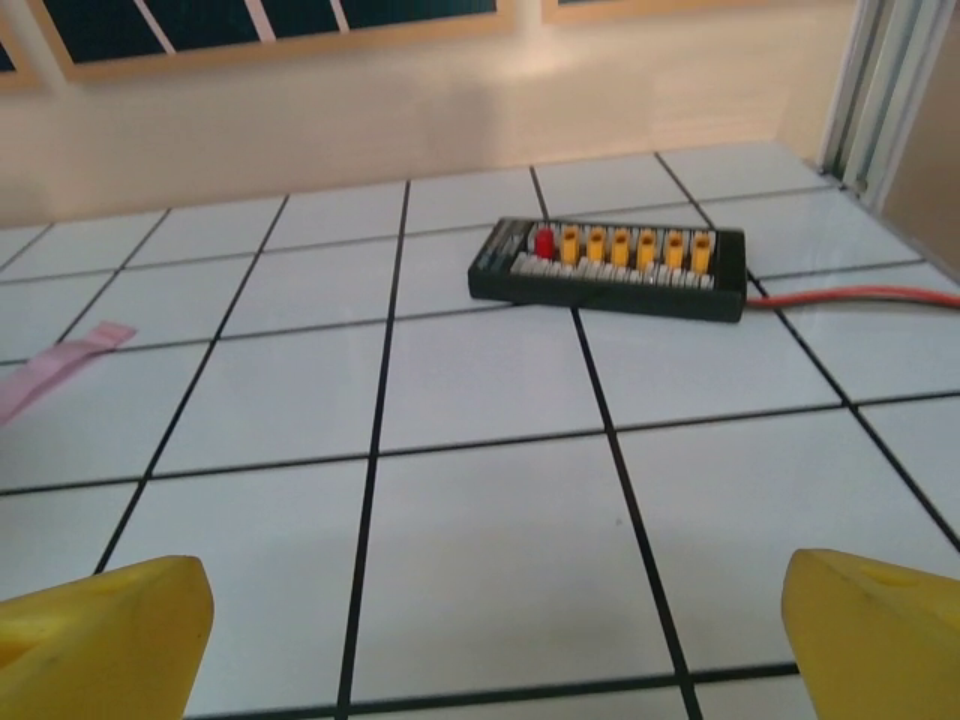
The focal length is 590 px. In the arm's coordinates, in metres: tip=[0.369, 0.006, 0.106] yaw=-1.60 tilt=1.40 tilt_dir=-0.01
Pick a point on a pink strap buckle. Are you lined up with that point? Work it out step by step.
Pink strap buckle: pixel (32, 381)
Spot straight below the gripper: below the picture
Gap right in the picture ≈ -0.254 m
Gap up in the picture ≈ 0.195 m
Picture right, in the arm's axes = (cos(yaw), sin(yaw)) = (cos(-1.60), sin(-1.60)) = (-0.029, -1.000)
Picture up, in the arm's axes = (-sin(yaw), cos(yaw)) = (1.000, -0.029)
Move = gap right × picture right + gap up × picture up = -0.254 × (-0.029, -1.000) + 0.195 × (1.000, -0.029) = (0.202, 0.248) m
Goal = tip + move = (0.369, 0.006) + (0.202, 0.248) = (0.571, 0.254) m
Distance to move = √(0.202² + 0.248²) = 0.320 m
Lined up (within 0.02 m)? 0.320 ≥ 0.02, so no
